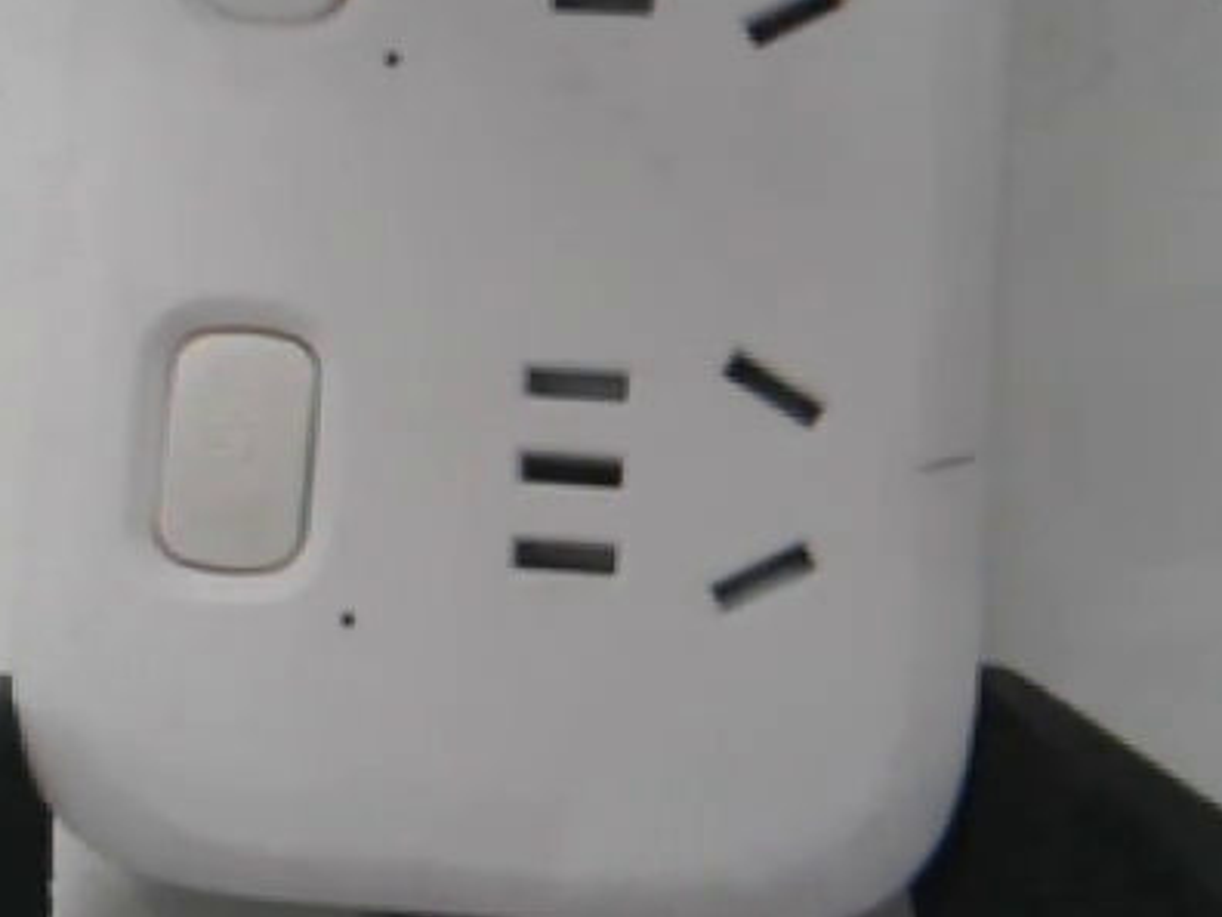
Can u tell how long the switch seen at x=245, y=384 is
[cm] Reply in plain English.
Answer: Maybe 1.8 cm.
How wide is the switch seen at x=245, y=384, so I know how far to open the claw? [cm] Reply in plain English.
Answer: I'd say 1.1 cm.
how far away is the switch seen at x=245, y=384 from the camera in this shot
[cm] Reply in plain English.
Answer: Close to 11.3 cm.
